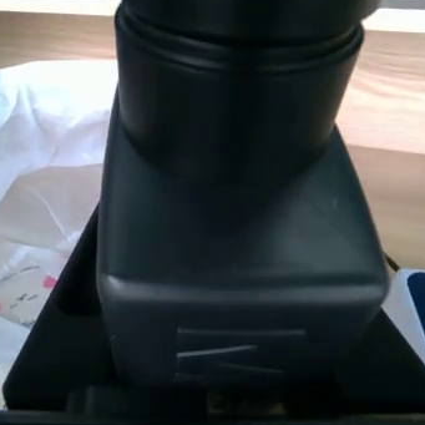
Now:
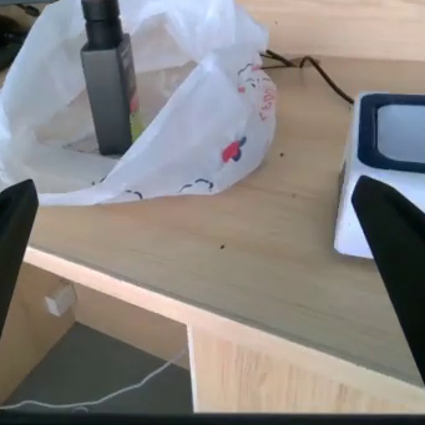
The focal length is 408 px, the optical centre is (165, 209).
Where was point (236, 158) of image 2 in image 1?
hidden
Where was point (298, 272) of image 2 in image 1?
out of view
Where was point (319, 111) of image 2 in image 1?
hidden
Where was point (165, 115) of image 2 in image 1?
hidden
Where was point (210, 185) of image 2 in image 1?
hidden
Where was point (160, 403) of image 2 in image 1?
out of view
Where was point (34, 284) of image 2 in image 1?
out of view
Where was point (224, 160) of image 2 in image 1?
hidden
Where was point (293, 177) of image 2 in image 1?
hidden
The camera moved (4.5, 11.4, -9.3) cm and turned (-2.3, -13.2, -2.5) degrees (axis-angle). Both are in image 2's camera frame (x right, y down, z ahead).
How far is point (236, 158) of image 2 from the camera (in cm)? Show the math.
Match in image 1: hidden, so can't triangulate
Depth ≈ 33.0 cm
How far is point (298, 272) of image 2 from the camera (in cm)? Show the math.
Match in image 1: out of view, so can't triangulate
Depth ≈ 25.8 cm
